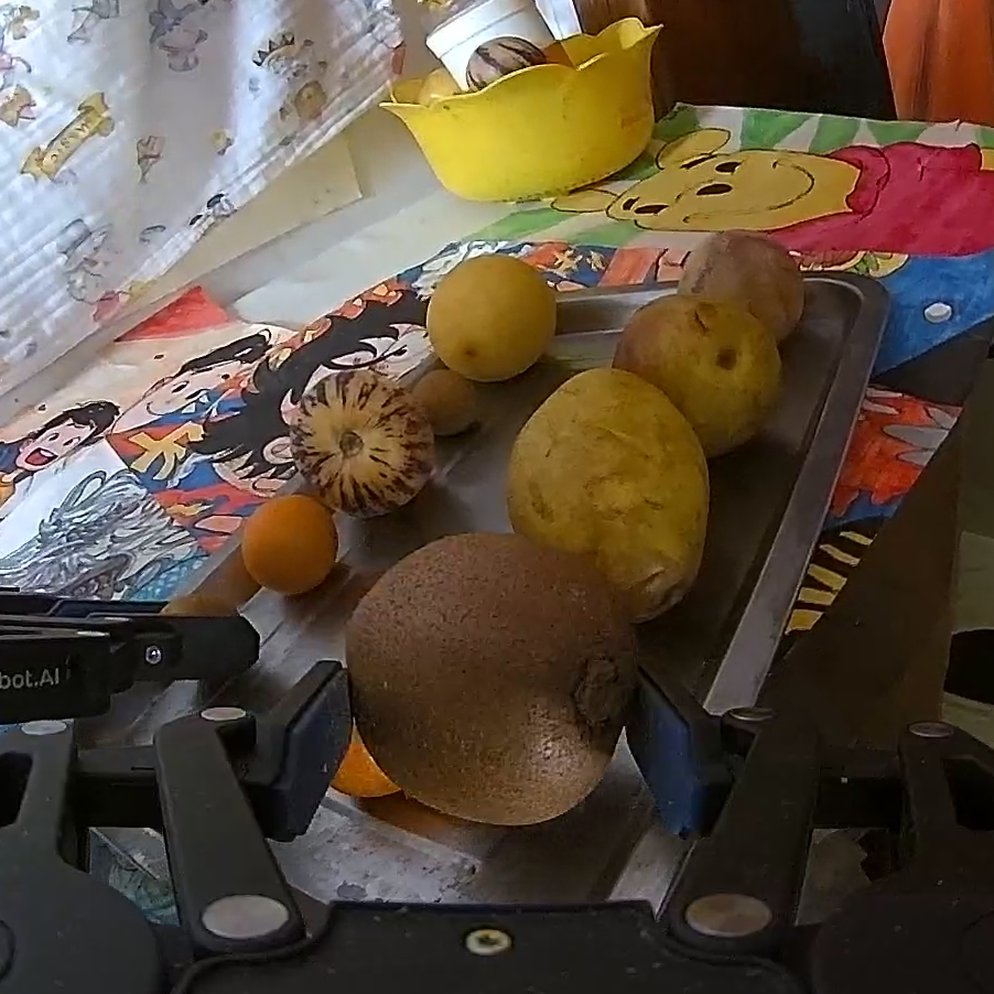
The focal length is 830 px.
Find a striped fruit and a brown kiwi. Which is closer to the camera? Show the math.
Striped fruit: pixel (359, 434), depth ≈ 27.8 cm
Brown kiwi: pixel (488, 654), depth ≈ 12.0 cm
Compare the depths: 12.0 < 27.8
Closer: brown kiwi
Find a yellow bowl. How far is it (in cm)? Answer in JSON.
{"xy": [549, 126], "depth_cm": 49.9}
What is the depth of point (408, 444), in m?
0.278
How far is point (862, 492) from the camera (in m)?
0.223
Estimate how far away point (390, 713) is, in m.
0.125
